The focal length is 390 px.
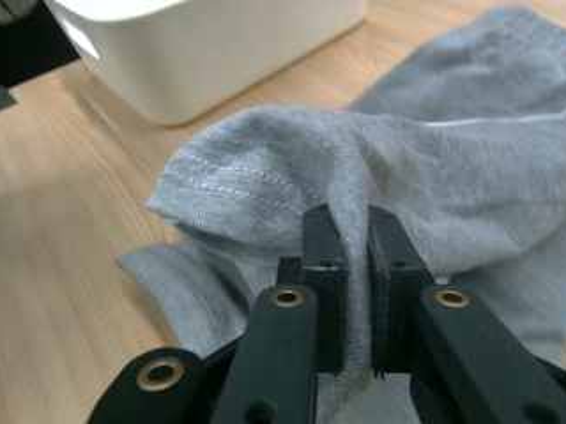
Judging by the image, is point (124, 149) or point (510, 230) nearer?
point (510, 230)

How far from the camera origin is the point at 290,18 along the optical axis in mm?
337

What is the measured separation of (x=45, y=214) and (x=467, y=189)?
0.284 meters

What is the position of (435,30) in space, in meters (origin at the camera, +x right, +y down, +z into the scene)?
(0.154, -0.182, 0.373)

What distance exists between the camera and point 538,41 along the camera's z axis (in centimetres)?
26.9

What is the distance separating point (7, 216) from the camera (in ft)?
0.975

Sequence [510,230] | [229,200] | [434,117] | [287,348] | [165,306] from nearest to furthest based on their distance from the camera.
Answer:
[287,348], [229,200], [510,230], [165,306], [434,117]

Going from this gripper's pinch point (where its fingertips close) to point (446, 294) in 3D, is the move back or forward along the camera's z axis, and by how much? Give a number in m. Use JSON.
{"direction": "back", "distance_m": 0.042}

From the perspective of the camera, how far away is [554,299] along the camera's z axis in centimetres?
17.9

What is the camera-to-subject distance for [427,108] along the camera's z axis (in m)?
0.262

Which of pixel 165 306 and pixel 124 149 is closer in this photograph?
pixel 165 306

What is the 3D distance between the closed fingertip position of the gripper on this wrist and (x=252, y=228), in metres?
0.035

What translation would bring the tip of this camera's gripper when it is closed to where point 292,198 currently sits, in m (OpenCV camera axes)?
(-0.014, -0.011, 0.016)

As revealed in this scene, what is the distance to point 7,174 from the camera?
33.1 centimetres

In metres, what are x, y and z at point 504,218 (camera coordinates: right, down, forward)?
(0.107, 0.003, 0.177)

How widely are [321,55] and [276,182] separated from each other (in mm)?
288

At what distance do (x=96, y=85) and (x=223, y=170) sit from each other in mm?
337

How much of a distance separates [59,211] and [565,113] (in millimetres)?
348

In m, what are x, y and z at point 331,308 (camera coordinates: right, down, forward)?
(0.010, 0.019, 0.077)

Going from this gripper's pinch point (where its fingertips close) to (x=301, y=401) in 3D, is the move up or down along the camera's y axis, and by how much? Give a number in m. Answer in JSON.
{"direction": "down", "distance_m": 0.017}

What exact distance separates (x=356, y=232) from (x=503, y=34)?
0.278 meters

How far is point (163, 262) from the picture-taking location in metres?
0.222

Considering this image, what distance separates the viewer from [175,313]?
0.658 ft

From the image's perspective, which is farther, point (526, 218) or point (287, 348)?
point (526, 218)

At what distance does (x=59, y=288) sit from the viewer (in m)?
0.244

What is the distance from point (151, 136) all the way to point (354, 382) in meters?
0.296

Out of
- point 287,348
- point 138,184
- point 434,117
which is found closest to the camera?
point 287,348
